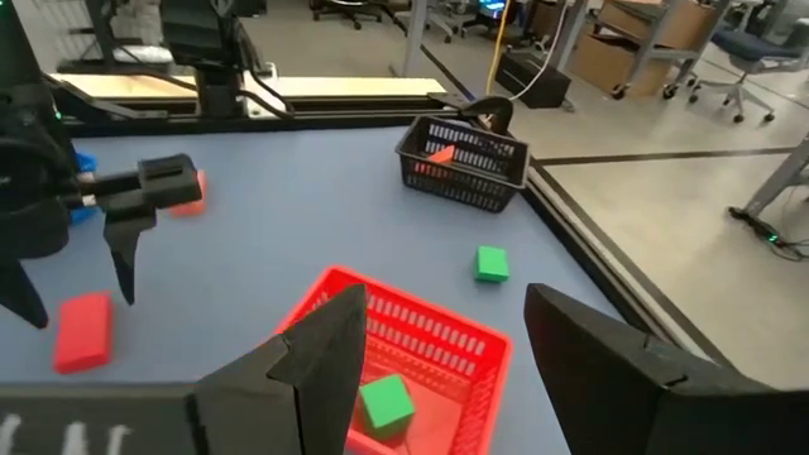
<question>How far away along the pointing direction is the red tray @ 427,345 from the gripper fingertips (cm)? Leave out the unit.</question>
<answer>17.6</answer>
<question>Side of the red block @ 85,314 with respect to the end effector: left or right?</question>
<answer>left</answer>
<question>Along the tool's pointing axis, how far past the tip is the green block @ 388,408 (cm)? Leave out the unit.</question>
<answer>11.4</answer>
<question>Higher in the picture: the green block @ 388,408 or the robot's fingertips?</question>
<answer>The robot's fingertips</answer>
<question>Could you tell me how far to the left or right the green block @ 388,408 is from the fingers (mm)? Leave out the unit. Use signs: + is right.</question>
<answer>-22</answer>
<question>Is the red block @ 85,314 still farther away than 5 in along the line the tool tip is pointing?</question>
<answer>Yes</answer>
